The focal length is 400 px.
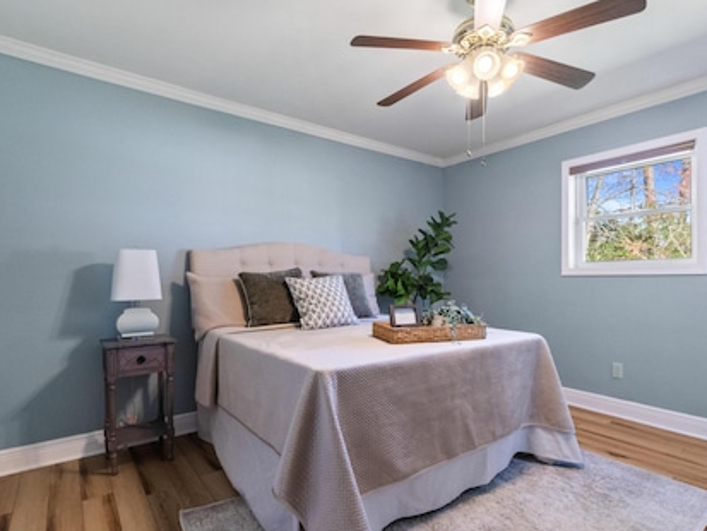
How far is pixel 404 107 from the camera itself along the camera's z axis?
10.8ft

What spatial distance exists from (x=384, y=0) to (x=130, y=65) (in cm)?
175

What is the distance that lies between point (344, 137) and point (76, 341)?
106 inches

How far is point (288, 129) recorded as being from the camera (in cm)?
358

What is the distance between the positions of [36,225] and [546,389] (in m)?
3.19

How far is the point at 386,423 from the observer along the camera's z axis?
1591 mm

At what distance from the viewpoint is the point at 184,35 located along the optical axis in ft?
7.95

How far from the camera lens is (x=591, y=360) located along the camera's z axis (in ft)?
10.6

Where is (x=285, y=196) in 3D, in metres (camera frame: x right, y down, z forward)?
(-0.57, -0.58, 3.53)

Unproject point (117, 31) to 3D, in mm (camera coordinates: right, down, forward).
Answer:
(-1305, -1295, 2410)

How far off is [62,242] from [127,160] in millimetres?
676

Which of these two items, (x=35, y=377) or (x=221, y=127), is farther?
(x=221, y=127)

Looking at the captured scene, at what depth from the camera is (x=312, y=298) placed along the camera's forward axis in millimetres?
2757

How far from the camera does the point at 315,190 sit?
372 centimetres

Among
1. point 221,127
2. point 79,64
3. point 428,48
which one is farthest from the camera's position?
point 221,127

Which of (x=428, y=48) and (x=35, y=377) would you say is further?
(x=35, y=377)

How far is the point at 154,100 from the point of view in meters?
2.99

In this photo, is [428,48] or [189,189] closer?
[428,48]

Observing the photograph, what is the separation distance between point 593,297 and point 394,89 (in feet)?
7.68

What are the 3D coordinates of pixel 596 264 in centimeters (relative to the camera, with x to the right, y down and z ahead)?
(208, 0, 326)

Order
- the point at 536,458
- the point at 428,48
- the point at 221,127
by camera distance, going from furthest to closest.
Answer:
the point at 221,127 → the point at 536,458 → the point at 428,48

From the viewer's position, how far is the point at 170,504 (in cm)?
197

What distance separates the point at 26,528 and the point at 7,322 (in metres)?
1.17
